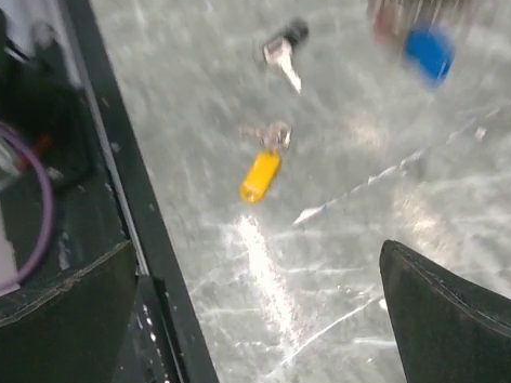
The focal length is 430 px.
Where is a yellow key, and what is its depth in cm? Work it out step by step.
Location: (262, 172)
Edge pixels: (246, 202), (273, 152)
Size in pixels = sqrt((273 - 246)^2 + (202 - 152)^2) = 57 px
Actual size ≈ 4.7 cm
Distance = focal length * actual size / size in pixels = 430 * 4.7 / 57 = 35.5 cm
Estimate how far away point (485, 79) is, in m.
0.319
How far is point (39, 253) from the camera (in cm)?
39.5
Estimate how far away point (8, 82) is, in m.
0.373
